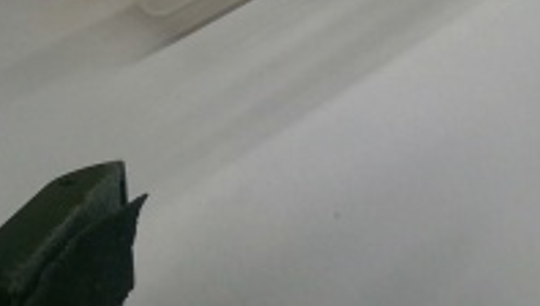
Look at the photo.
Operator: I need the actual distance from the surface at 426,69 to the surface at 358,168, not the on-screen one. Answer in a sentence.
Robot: The real-world distance between the surface at 426,69 and the surface at 358,168 is approximately 5.6 centimeters.
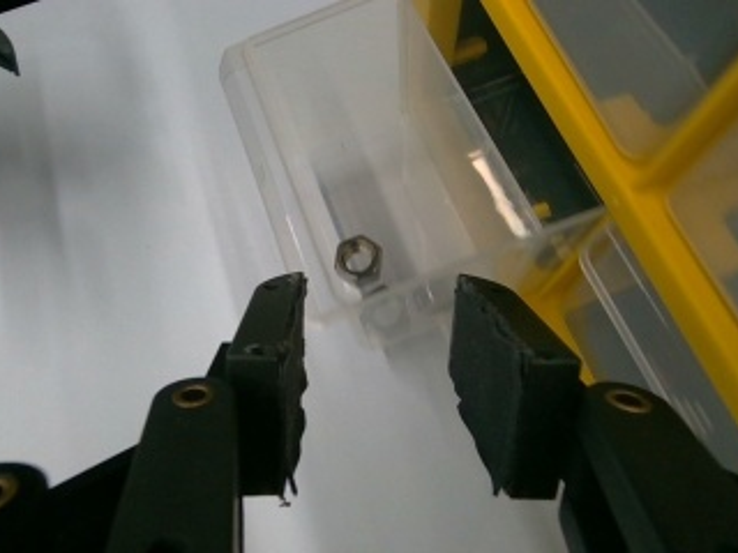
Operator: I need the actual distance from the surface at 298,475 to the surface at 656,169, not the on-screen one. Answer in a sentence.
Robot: The real-world distance between the surface at 298,475 and the surface at 656,169 is approximately 18.7 centimeters.
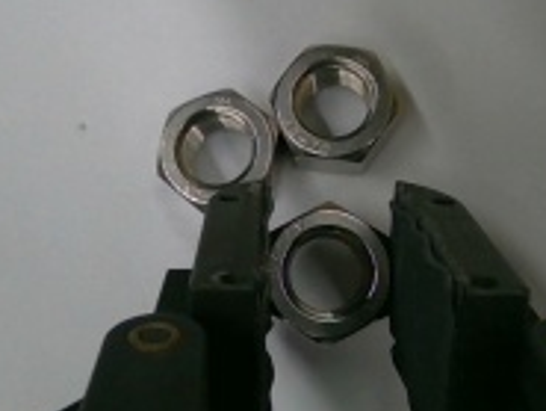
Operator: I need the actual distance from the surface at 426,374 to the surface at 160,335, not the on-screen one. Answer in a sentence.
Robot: The real-world distance between the surface at 426,374 and the surface at 160,335 is approximately 3.4 centimeters.
